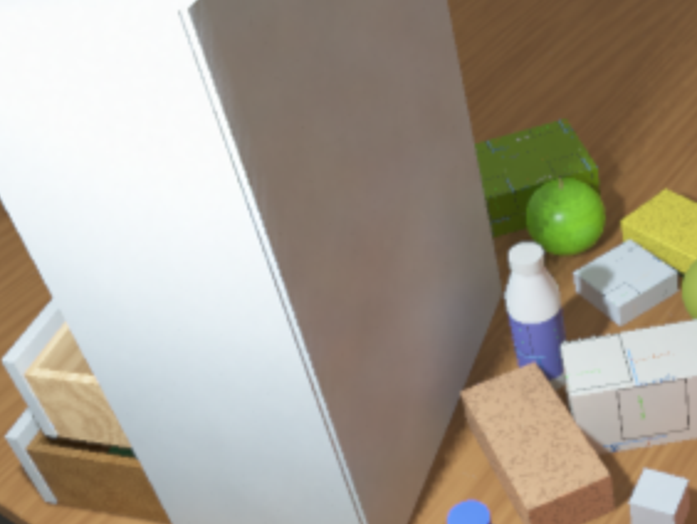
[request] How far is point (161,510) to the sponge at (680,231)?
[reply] roughly 57.6 centimetres
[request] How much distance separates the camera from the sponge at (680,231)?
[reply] roughly 112.6 centimetres
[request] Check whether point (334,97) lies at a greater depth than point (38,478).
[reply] nope
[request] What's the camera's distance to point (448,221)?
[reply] roughly 100.7 centimetres
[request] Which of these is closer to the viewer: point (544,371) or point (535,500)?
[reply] point (535,500)
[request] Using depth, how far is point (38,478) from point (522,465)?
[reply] roughly 44.7 centimetres
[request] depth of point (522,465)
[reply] roughly 92.6 centimetres
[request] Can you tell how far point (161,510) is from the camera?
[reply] roughly 101.5 centimetres
